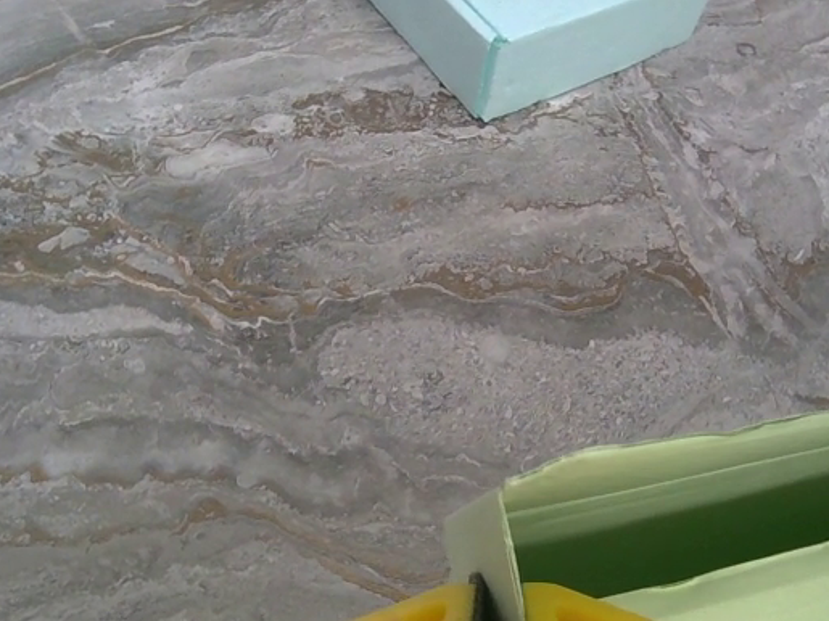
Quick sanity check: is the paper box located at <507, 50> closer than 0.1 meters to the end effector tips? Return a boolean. False
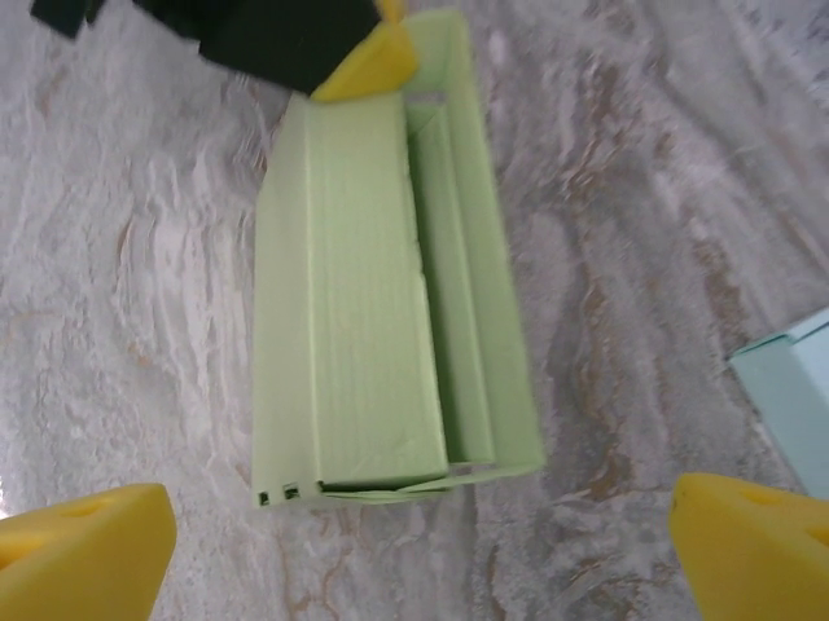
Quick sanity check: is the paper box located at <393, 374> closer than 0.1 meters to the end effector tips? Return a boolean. True
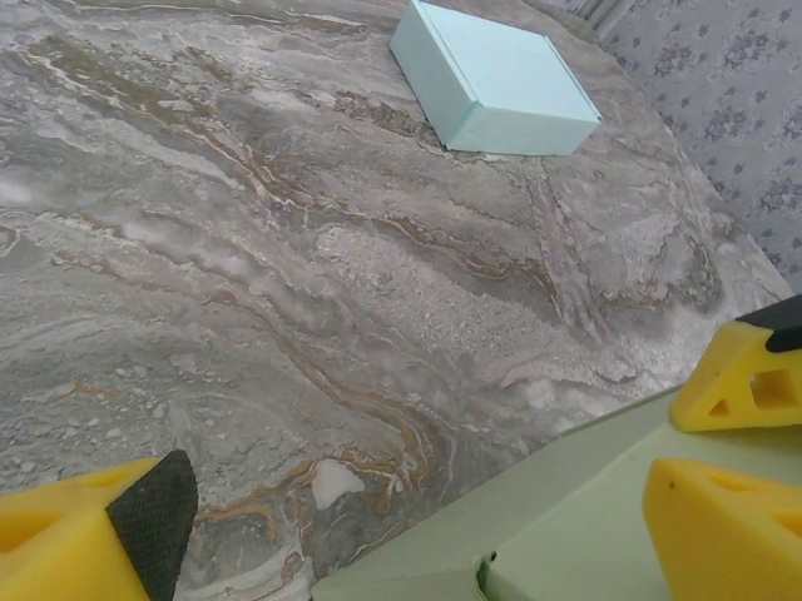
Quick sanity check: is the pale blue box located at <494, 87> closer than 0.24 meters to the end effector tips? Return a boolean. False
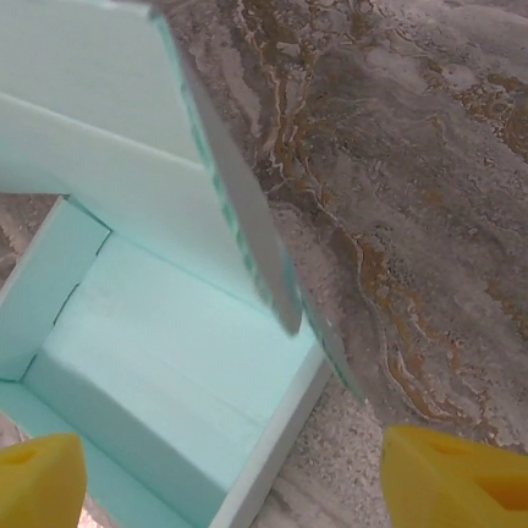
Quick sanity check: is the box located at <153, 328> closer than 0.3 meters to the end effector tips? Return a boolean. True
